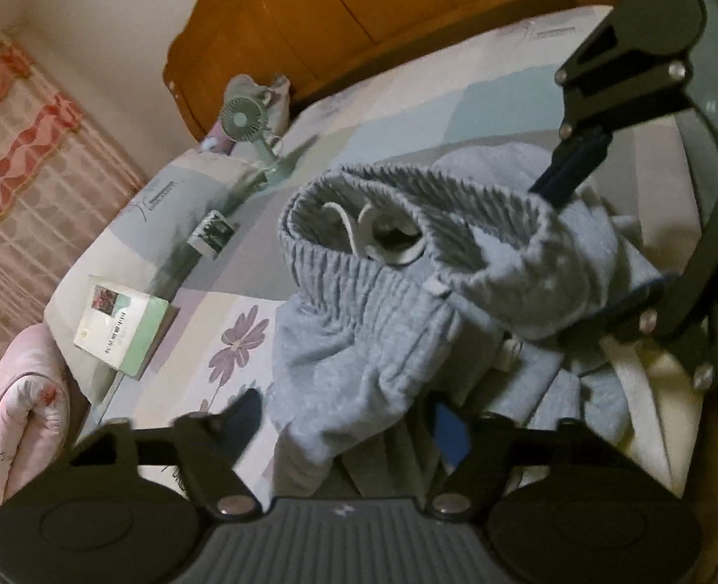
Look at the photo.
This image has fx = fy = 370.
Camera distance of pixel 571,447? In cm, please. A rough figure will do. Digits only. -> 8
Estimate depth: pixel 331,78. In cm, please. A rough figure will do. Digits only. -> 96
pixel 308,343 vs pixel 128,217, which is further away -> pixel 128,217
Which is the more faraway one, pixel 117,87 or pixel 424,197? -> pixel 117,87
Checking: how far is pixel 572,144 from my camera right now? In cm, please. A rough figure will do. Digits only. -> 12
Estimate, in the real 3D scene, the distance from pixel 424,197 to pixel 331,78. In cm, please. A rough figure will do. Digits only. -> 99
